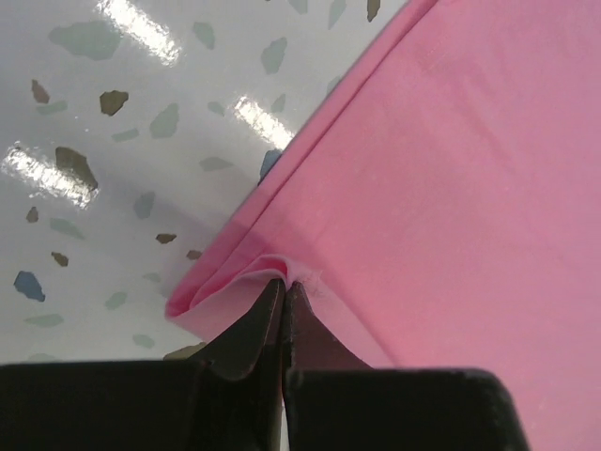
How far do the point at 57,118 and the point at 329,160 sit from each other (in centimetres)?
12.0

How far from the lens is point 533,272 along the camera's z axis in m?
0.264

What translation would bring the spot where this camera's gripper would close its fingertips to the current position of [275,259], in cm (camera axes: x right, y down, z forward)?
(-0.8, -0.8, 4.7)

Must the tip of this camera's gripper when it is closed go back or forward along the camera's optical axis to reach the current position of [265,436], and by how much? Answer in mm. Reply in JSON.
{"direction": "back", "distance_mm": 80}

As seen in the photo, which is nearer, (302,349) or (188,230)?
(302,349)

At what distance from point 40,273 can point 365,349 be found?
183 millimetres

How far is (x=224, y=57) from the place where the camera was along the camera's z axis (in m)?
0.159

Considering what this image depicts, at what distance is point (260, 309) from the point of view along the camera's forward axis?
0.356ft

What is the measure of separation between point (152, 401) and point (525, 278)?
28.9cm

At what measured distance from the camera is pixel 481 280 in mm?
249

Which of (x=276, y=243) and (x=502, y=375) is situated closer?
(x=276, y=243)

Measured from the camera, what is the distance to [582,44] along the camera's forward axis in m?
0.219

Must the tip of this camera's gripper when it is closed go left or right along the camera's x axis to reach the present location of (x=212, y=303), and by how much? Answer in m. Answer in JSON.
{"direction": "left", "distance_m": 0.041}

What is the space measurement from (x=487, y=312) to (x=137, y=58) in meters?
0.263

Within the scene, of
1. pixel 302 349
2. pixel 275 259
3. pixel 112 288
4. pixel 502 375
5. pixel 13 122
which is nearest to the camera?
pixel 302 349

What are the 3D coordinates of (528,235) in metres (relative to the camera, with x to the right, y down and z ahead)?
(0.154, 0.005, 0.252)

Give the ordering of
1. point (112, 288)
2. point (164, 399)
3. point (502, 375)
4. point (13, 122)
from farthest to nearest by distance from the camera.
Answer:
point (502, 375) → point (112, 288) → point (13, 122) → point (164, 399)

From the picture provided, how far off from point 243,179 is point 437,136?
0.111m

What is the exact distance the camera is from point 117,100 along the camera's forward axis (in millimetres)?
150

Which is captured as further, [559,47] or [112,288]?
[559,47]

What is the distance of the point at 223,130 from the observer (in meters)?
0.167

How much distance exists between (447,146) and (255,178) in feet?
0.368

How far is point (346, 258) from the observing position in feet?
0.689

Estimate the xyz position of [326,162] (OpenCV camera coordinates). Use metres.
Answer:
(0.010, -0.034, 0.188)

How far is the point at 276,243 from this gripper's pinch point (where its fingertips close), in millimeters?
49

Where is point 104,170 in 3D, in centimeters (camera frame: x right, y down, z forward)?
(-8.7, -2.5, 15.6)

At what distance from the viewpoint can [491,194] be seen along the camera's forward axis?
0.755ft
